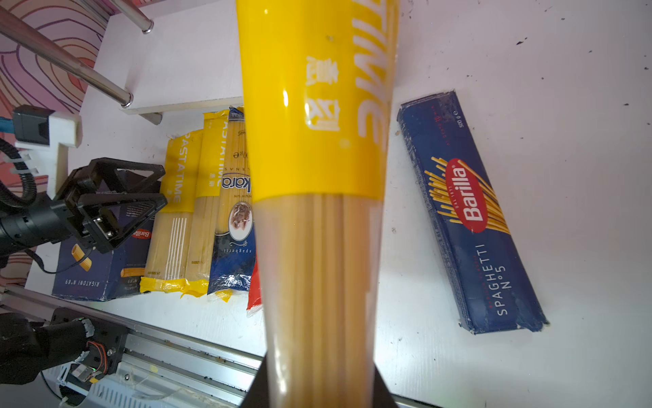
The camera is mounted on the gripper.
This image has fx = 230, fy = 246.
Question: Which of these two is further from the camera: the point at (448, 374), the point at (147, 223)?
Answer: the point at (147, 223)

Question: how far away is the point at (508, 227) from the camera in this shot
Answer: 27.7cm

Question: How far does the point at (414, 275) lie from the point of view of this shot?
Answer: 29.6cm

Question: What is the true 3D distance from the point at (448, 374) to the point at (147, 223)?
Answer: 49.9cm

